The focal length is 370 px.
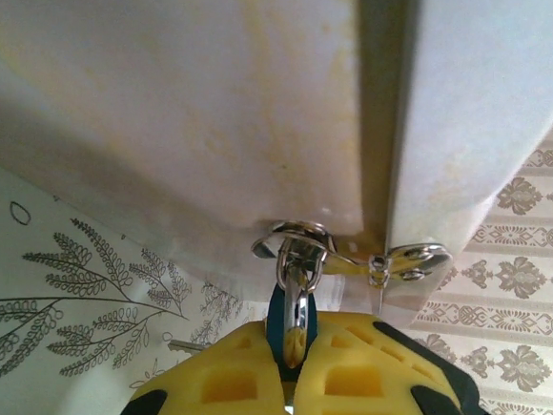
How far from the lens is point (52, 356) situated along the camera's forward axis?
84 millimetres

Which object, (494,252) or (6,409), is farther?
(494,252)

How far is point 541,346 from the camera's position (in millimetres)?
573

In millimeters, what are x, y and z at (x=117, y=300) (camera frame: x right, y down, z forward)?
(-44, 26, 103)

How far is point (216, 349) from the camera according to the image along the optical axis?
0.257ft

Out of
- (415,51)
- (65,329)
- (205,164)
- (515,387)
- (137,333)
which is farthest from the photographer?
(515,387)

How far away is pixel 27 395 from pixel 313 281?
6.5 cm

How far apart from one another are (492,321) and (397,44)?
2.247 ft

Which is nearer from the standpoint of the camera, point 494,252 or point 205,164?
point 205,164

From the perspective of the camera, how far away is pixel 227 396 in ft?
0.239

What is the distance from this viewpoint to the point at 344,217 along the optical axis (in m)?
0.077

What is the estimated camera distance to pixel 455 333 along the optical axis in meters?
0.607

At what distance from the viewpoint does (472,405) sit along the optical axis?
11.4 cm

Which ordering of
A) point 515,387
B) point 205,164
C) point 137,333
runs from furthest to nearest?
point 515,387, point 137,333, point 205,164

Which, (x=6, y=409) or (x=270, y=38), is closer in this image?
(x=270, y=38)

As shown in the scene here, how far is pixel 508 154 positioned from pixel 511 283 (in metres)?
0.672

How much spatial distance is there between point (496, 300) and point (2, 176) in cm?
69.6

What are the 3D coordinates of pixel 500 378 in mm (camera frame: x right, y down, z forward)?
(354, 270, 576)

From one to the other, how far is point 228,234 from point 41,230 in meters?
0.042

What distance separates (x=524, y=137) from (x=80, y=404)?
11.0cm

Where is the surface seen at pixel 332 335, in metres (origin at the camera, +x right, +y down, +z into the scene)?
(0.013, 0.029, 0.084)

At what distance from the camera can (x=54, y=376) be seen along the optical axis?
8.4cm

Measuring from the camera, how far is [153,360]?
4.76 inches
